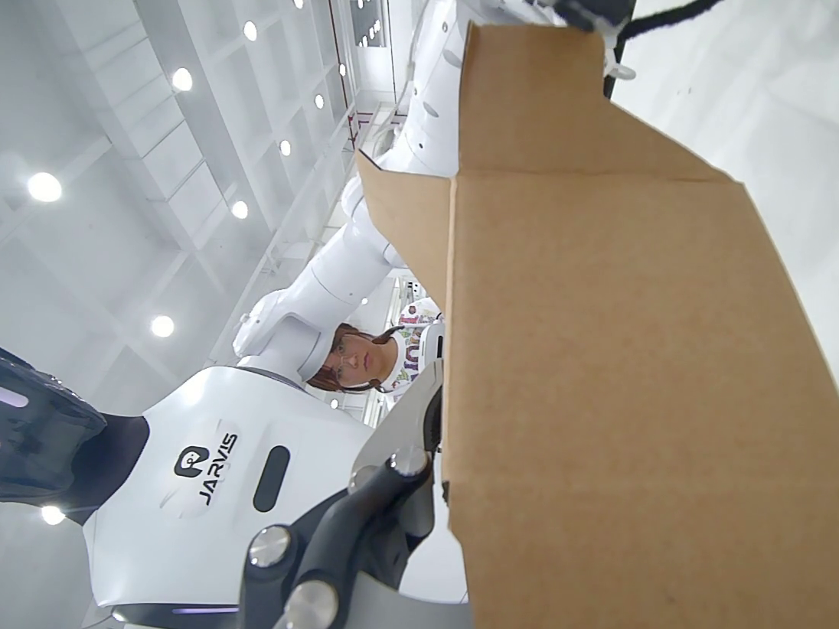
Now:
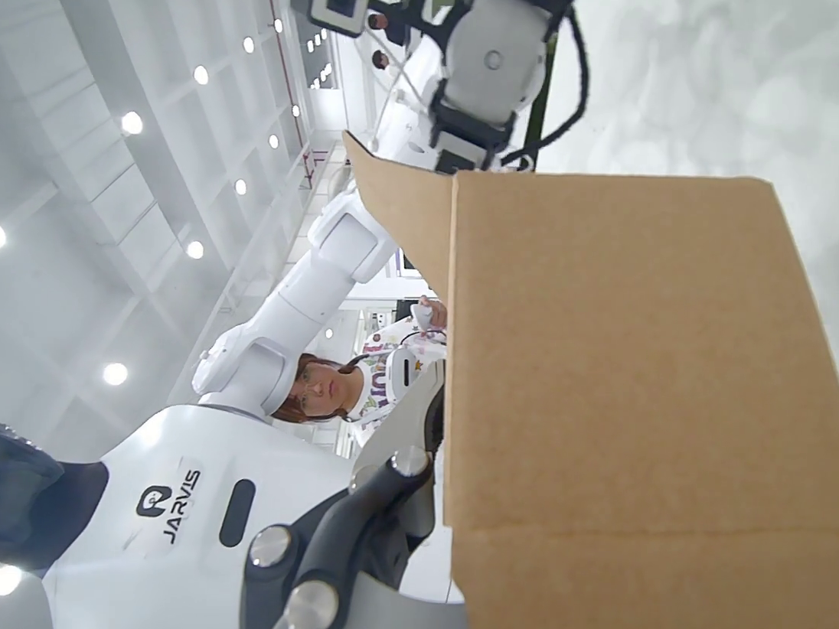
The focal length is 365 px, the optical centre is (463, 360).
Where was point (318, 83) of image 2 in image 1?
[367, 40]
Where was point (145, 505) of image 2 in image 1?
[183, 465]
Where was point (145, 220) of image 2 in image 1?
[193, 178]
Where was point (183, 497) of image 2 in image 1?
[220, 460]
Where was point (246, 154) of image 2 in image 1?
[292, 115]
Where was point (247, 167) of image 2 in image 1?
[292, 127]
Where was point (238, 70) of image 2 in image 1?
[287, 26]
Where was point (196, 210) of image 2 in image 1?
[242, 170]
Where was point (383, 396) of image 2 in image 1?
[415, 370]
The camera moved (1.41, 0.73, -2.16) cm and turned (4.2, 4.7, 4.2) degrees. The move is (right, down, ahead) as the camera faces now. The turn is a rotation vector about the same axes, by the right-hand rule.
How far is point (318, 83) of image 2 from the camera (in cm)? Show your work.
Match in image 1: (367, 40)
Lens distortion: too large to triangulate
Depth ≈ 588.0 cm
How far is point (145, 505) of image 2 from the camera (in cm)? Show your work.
Match in image 1: (183, 465)
Lens distortion: too large to triangulate
Depth ≈ 34.1 cm
